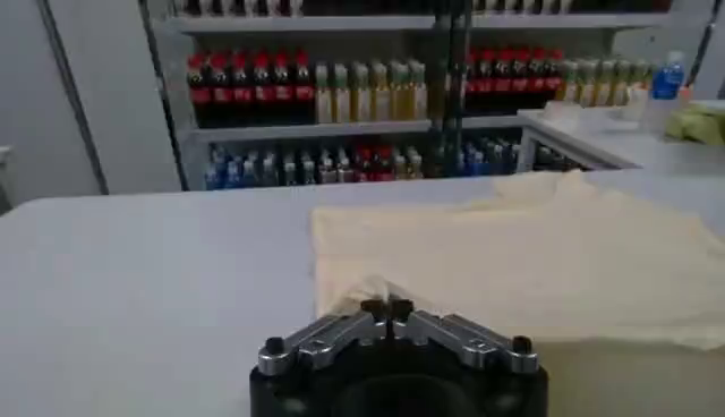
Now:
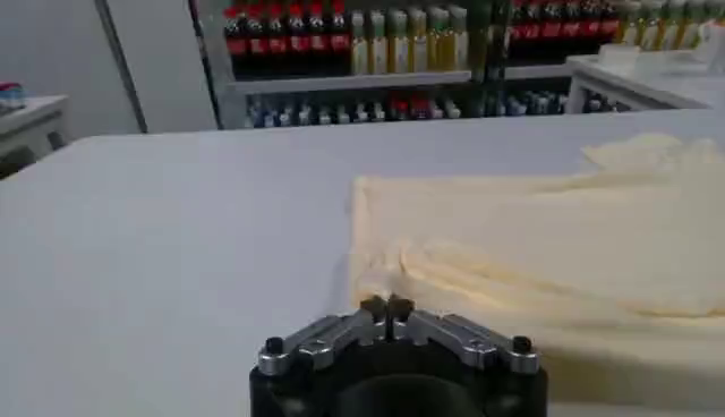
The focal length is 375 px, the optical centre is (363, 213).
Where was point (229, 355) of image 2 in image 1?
out of view
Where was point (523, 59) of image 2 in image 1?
[478, 110]
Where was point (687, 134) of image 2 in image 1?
[624, 196]
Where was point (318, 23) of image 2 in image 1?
[283, 74]
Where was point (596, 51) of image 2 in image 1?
[543, 106]
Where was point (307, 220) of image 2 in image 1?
[271, 299]
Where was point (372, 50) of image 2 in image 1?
[335, 100]
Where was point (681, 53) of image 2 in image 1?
[614, 112]
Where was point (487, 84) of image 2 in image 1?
[446, 132]
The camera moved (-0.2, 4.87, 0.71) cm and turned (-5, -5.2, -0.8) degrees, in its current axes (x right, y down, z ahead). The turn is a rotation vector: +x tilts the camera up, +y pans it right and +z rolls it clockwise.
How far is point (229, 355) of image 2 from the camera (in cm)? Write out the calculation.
Match in image 1: out of view, so can't triangulate
Estimated depth ≈ 26.4 cm
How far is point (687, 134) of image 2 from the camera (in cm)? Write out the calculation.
Match in image 1: (624, 196)
Lens distortion: small
Corrected for the turn = (624, 196) rotated by (5, 5.2, 0.8) degrees = (681, 165)
Parallax in y = 165 - 134 = 31 px
Pixels from centre = 165 - 213 = -48 px
Depth = (focal length × move down - pixels from centre × move ahead) / parallax = (375 × 4.87 - (-48) × 0.71) / 31 = (1826.25 - (-34.08)) / 31 = 1860.33 / 31 = 60.0 cm
